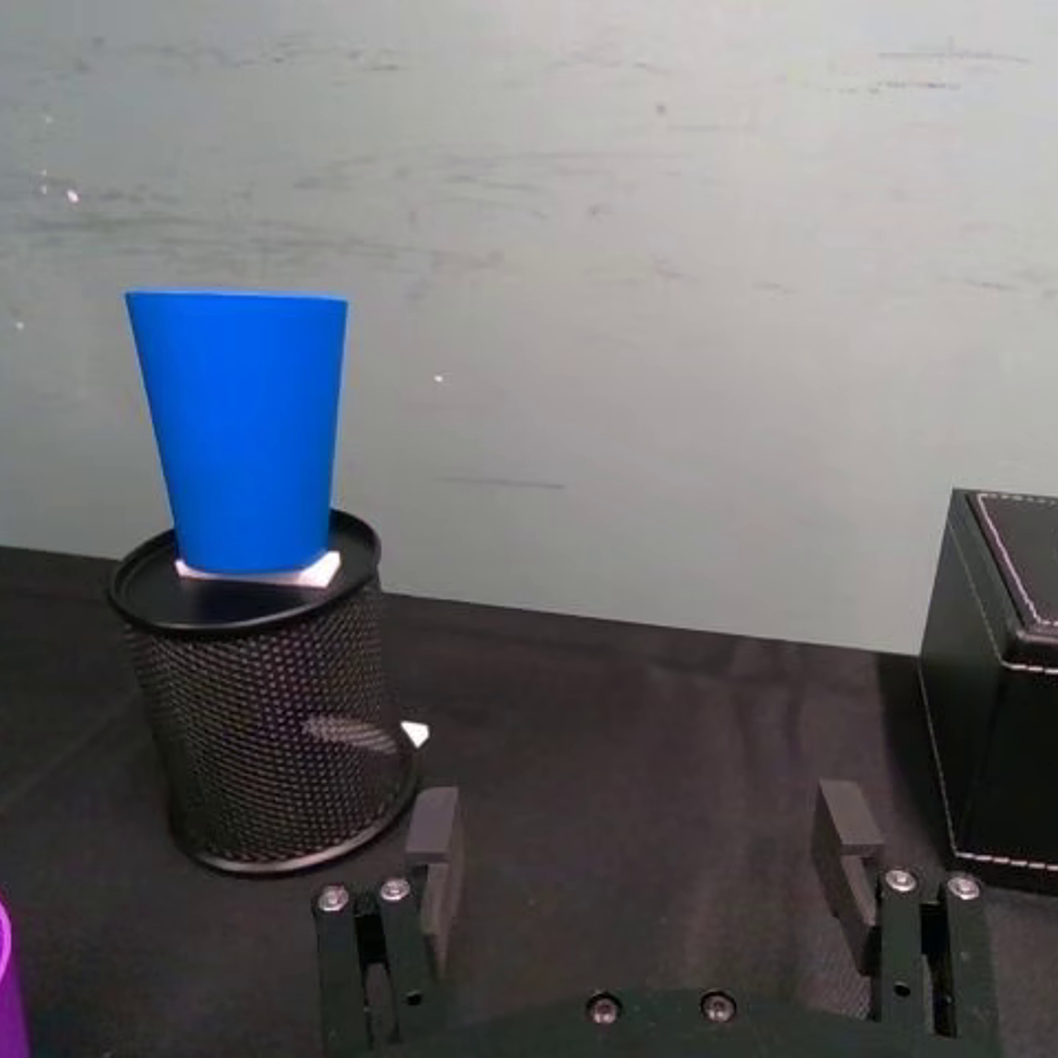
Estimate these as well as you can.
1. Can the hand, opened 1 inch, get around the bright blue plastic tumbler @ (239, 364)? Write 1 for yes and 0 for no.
0
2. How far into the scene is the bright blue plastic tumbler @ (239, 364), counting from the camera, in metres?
0.233 metres.
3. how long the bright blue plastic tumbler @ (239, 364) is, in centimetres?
8.1 centimetres.
